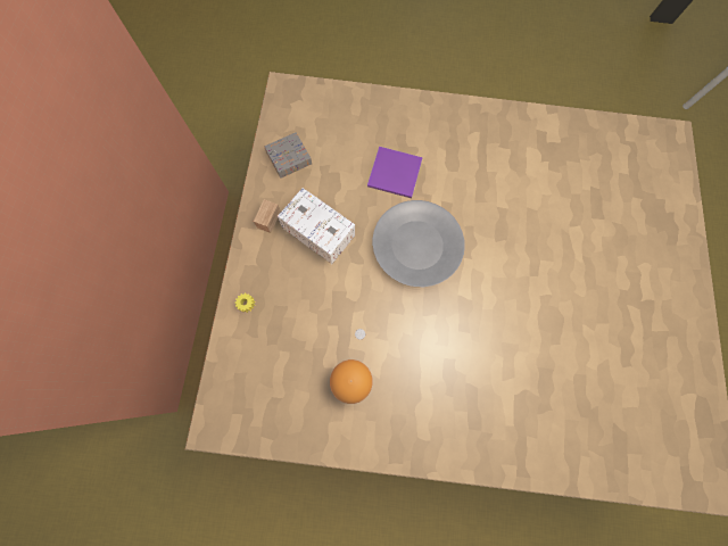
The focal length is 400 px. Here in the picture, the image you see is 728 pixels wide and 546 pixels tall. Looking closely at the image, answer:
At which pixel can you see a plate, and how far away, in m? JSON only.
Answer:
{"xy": [419, 243], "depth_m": 0.844}

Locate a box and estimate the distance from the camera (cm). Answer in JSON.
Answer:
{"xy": [288, 155], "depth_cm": 86.8}

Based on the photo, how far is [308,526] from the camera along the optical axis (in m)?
1.323

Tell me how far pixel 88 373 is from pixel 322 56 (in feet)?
5.300

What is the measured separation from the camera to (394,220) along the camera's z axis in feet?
2.787

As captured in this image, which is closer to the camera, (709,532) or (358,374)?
(358,374)

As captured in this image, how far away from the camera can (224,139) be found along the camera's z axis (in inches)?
67.62

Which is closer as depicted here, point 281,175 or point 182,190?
point 281,175

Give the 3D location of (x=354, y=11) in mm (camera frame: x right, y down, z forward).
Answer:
(-47, -1265, 1932)

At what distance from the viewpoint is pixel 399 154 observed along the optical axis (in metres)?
0.897

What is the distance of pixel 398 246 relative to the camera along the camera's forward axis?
0.841 m

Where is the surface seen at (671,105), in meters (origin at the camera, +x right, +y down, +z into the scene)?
(1.415, -0.771, 1.833)

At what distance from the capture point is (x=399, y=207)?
2.792 feet

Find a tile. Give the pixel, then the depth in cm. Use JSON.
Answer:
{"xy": [395, 172], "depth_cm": 88.4}

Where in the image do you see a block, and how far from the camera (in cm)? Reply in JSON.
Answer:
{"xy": [267, 216], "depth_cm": 81.6}

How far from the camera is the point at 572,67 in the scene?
1876 millimetres

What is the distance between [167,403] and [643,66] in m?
2.494

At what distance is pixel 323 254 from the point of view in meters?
0.802

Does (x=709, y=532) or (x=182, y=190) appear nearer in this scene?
(x=182, y=190)

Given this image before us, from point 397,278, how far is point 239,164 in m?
1.161

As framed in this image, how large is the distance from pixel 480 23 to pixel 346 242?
1710 millimetres
